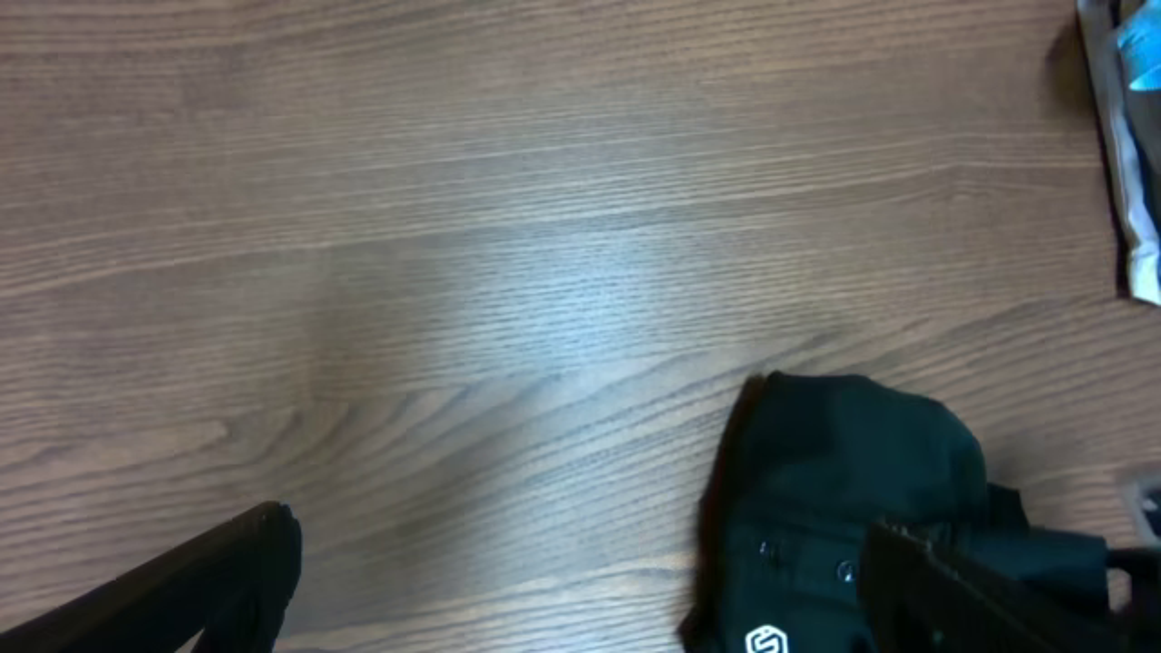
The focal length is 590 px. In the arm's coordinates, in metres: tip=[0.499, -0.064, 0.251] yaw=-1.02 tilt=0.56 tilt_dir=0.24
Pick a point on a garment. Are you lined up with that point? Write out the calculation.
Garment: pixel (853, 454)
Where the gripper would land: (496, 416)
Gap right in the image ≈ 0.199 m
Gap up in the image ≈ -0.019 m
Image right, in the arm's axes = (cos(yaw), sin(yaw)) = (cos(-1.02), sin(-1.02)) = (0.523, -0.852)
Image up, in the arm's axes = (-sin(yaw), cos(yaw)) = (0.852, 0.523)
Move = gap right × image right + gap up × image up = 0.199 × (0.523, -0.852) + (-0.019) × (0.852, 0.523) = (0.088, -0.179) m
Target = tip + move = (0.499, -0.064) + (0.088, -0.179) = (0.587, -0.243) m
Length of the move = √(0.088² + (-0.179)²) = 0.199 m
Lined up (within 0.02 m)? 0.199 ≥ 0.02, so no
